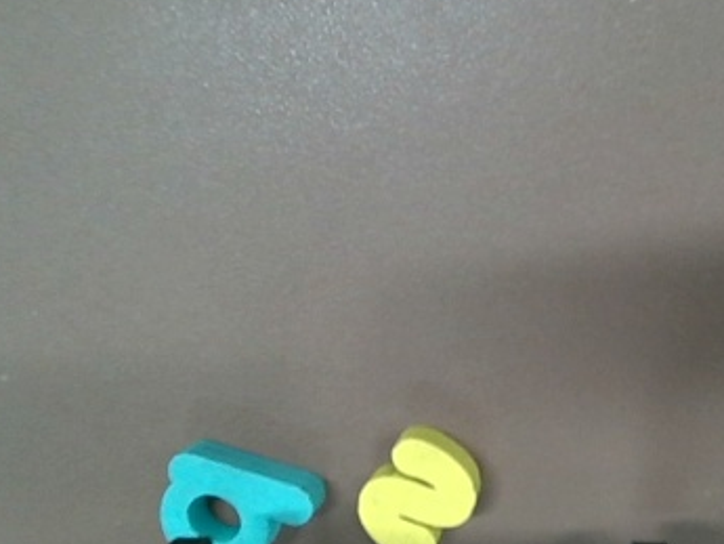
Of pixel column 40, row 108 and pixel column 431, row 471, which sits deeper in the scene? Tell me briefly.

Pixel column 40, row 108, it's more distant.

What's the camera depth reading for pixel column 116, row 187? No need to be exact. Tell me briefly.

That's 7 inches.

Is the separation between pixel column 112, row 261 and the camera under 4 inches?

No.

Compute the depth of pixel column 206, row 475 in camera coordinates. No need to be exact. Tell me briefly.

It's about 7 inches away.

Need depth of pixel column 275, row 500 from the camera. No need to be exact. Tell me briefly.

Approximately 7 inches.

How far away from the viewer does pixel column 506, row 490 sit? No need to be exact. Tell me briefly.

Depth: 6 inches.

